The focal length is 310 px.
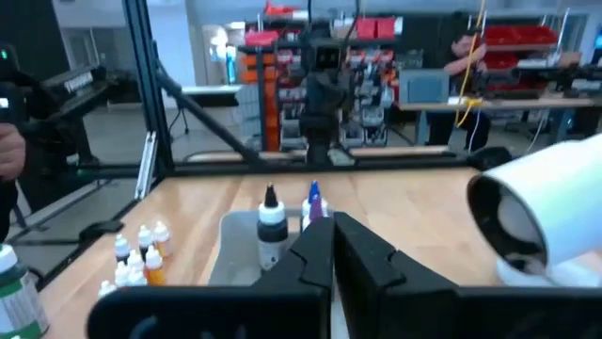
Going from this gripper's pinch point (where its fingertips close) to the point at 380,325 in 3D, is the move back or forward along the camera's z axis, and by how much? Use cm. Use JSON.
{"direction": "back", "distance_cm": 4.8}

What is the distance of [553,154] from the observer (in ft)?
0.973

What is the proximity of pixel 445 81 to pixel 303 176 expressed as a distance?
1836 millimetres

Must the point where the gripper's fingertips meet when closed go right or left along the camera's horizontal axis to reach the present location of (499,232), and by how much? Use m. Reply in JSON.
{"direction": "right", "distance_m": 0.207}

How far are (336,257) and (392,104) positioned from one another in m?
2.227

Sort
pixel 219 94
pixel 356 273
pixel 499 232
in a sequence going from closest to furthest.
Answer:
pixel 356 273 → pixel 499 232 → pixel 219 94

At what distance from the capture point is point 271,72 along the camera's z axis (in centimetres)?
241.9

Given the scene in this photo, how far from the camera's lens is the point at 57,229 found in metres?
2.097

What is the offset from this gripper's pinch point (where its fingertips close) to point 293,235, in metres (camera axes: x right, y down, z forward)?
(-0.021, 0.055, 0.248)

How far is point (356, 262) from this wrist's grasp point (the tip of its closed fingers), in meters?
0.034

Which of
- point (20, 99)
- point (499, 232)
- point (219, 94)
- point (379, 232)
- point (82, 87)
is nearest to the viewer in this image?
point (499, 232)

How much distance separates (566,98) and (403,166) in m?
2.479

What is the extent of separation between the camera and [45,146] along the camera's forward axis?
664mm

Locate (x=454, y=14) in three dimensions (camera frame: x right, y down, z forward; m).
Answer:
(1.679, -1.742, 3.359)

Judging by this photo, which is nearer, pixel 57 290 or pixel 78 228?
pixel 57 290

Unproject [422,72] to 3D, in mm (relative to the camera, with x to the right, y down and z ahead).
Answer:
(822, -681, 2092)

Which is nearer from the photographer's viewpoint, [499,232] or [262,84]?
[499,232]

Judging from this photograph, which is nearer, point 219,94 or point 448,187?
point 448,187

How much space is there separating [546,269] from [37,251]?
2.463 m

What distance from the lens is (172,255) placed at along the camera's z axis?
41.9 cm

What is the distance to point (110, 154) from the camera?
3.186 m

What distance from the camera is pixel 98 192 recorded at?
8.816 feet

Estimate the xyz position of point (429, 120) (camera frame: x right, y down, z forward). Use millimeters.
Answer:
(1034, -428, 2496)

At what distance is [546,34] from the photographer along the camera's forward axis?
349.4cm

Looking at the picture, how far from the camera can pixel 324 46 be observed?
0.499 metres

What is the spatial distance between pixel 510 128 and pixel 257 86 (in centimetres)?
364.1

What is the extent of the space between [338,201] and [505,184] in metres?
0.312
